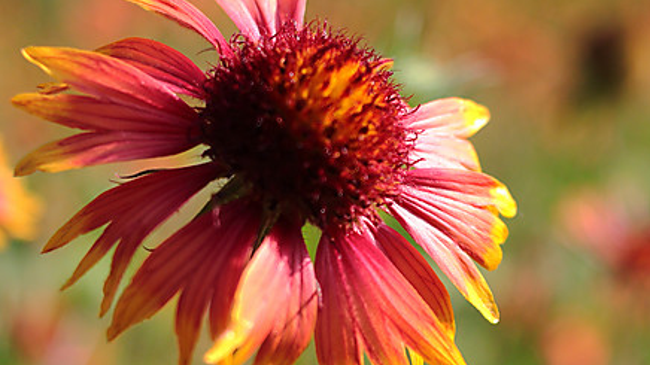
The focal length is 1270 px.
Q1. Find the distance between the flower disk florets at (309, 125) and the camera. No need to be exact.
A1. 123 mm

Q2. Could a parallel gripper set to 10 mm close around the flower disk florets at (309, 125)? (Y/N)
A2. N

